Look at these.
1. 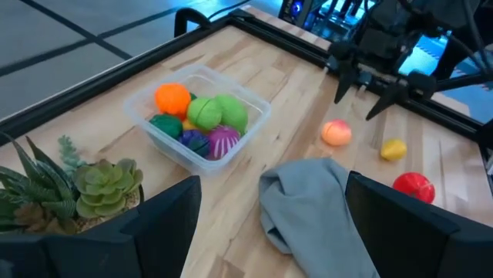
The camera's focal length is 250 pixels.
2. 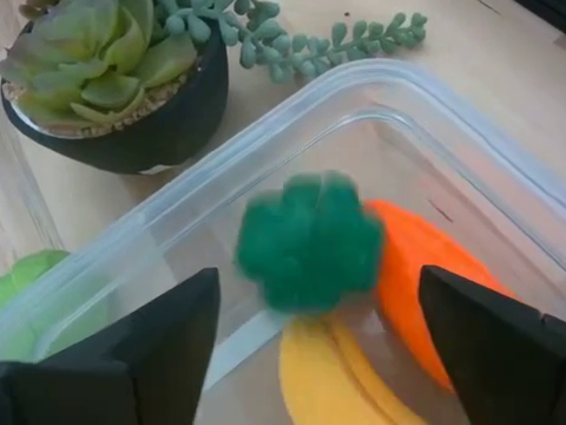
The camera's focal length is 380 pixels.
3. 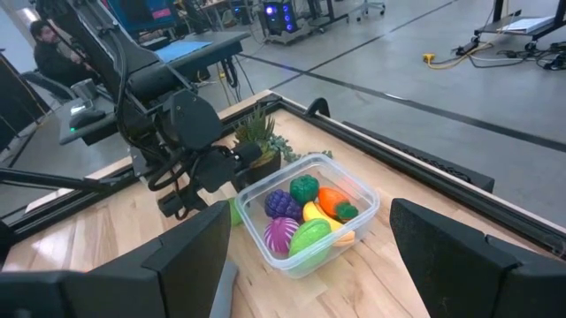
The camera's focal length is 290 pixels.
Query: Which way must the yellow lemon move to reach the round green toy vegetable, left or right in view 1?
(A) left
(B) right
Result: A
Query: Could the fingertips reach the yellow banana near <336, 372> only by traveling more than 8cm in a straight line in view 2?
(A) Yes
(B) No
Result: B
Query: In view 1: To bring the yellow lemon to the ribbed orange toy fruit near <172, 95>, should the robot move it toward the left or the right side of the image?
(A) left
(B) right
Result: A
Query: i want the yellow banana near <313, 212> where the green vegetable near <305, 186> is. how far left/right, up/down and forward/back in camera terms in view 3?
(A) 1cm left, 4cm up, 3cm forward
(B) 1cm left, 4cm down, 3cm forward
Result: A
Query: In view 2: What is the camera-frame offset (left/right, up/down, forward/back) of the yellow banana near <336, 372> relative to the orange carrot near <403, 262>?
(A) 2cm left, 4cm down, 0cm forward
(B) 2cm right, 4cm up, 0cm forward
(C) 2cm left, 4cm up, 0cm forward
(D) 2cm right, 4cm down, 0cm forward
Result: A
